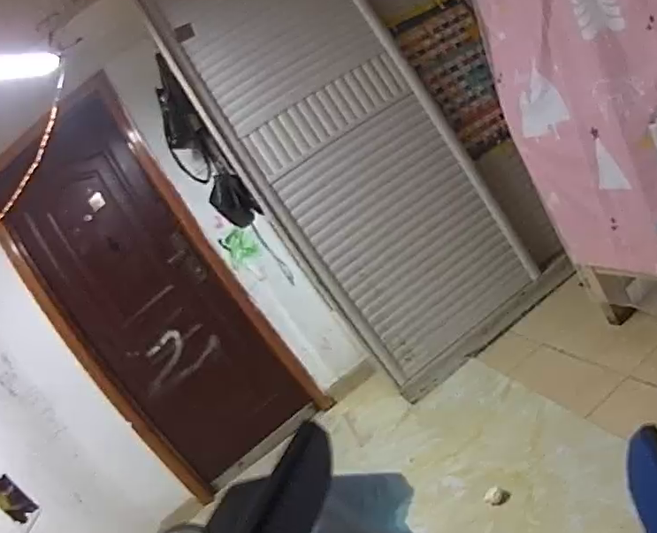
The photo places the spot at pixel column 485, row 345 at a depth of 214 cm.
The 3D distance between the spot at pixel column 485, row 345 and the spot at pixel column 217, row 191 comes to 123 cm.
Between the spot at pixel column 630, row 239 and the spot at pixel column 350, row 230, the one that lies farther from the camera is the spot at pixel column 350, row 230.
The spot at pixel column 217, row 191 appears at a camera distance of 202 cm.
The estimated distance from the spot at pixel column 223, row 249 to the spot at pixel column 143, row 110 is 80 cm.
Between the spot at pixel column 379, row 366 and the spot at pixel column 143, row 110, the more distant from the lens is the spot at pixel column 143, row 110.
